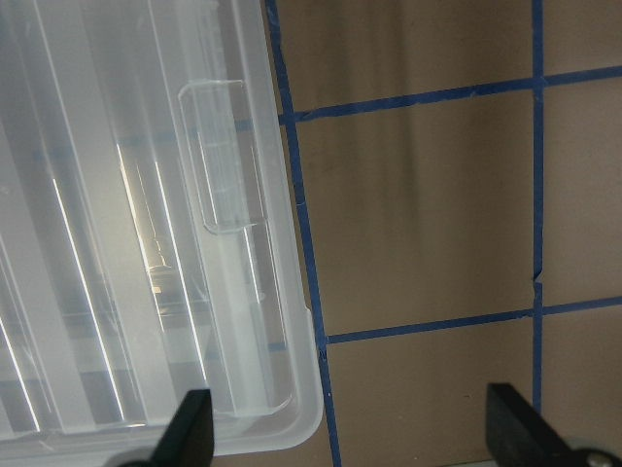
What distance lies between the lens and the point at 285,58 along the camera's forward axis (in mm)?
416

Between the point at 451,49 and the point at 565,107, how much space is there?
0.125m

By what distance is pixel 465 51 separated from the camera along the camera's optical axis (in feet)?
1.367

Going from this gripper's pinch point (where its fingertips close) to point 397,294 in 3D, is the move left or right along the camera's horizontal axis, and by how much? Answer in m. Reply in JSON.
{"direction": "right", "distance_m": 0.079}

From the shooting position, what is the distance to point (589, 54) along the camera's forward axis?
0.419 metres

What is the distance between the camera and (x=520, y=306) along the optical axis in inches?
19.26

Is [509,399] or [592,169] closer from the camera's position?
[509,399]

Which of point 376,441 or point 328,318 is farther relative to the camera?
point 376,441

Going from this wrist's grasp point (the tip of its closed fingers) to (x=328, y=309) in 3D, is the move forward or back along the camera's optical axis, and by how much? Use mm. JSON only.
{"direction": "forward", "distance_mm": 326}

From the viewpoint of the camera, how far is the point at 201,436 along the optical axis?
0.132 metres

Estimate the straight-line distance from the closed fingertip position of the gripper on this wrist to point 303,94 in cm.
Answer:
32.5

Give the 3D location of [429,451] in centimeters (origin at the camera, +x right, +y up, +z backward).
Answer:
(13.9, -26.1, -53.9)

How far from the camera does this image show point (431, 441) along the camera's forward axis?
535mm

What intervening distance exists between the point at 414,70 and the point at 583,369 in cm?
38.4

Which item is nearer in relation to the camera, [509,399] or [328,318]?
[509,399]

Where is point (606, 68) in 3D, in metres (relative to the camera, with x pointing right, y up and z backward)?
(0.276, 0.155, -0.422)

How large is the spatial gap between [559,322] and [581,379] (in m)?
0.082

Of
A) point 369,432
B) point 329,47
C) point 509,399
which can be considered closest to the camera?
point 509,399

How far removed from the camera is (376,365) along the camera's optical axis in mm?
506

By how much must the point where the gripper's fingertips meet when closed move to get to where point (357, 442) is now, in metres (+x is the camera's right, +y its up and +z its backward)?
(0.040, -0.189, -0.374)

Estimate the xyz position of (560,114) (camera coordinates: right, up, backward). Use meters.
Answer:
(0.238, 0.115, -0.434)

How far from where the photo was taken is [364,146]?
439 mm

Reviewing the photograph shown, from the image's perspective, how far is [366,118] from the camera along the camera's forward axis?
17.00 inches

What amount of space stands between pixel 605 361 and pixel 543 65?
33.5cm

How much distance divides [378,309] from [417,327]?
0.048 m

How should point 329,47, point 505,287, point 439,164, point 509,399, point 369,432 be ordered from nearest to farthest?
point 509,399, point 329,47, point 439,164, point 505,287, point 369,432

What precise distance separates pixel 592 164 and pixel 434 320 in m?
0.222
